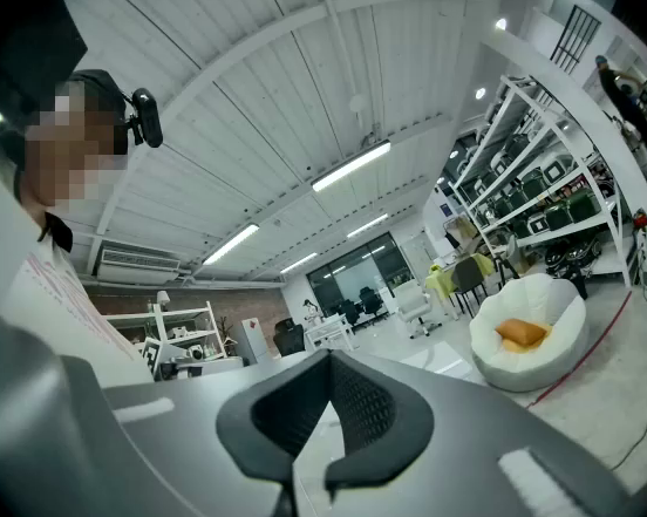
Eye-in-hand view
Not the pixel distance, the real one: how far is the point at (299, 274) from the point at (177, 273)? Round it. Use a full sentence. Measured in 3D, the distance from the point at (299, 274) to the point at (177, 273) is 308 cm.
What's the camera's distance to the point at (204, 190)? Round it. Use a full sentence. From the viewpoint of this photo, the point at (204, 190) is 193 cm away.
What's the depth to the point at (426, 213)? Round it. Use a full sentence. The distance from the camera to the point at (426, 213) is 521 cm.
Tell me how far into the scene the point at (206, 267) sits, measured from the camera. Round it. Use a full sentence. The point at (206, 267) appears at a camera distance of 359 cm.
The point at (373, 194) or the point at (177, 273): which one is farther away from the camera? Use a full sentence. In terms of distance to the camera, between the point at (373, 194) and the point at (177, 273) the larger belongs to the point at (373, 194).
Find the depth of the point at (219, 138). Round it. Use a full sentence. The image puts the point at (219, 138) at a depth of 146 cm.
